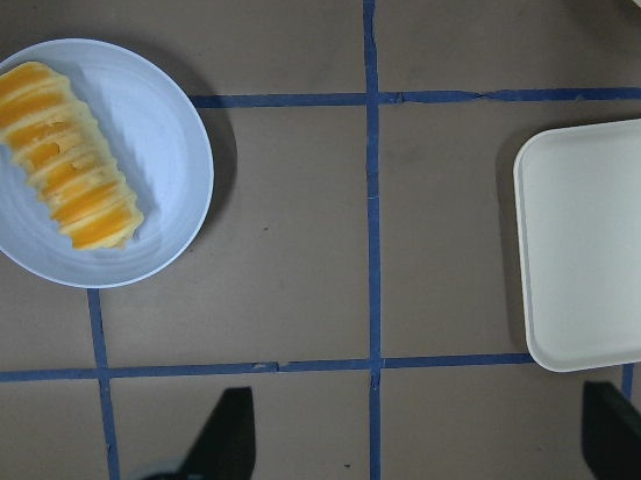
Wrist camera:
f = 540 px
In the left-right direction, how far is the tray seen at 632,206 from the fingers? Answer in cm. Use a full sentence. The arm's lateral step to align the jaws with the tray seen at 632,206 is 22 centimeters to the right.
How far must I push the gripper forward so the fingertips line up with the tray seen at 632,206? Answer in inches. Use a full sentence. Ignoring sideways offset, the tray seen at 632,206 is ahead of the fingertips along the gripper's pointing direction by 13 inches.
